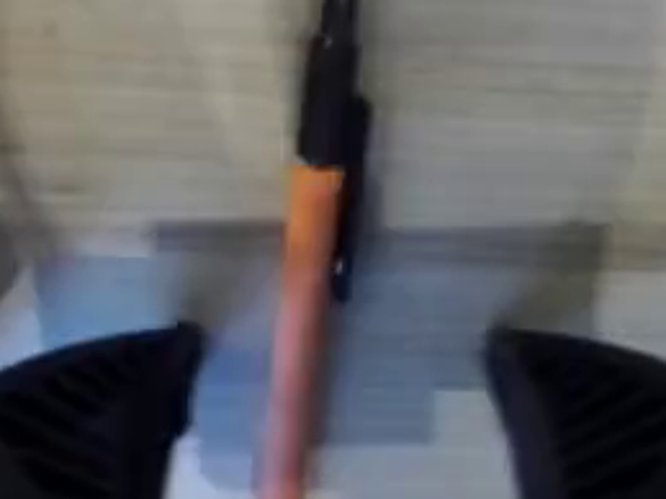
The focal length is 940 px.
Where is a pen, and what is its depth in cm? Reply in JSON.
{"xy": [335, 111], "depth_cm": 18.1}
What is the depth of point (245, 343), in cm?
21.2
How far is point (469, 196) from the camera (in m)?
0.197
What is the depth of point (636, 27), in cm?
18.2
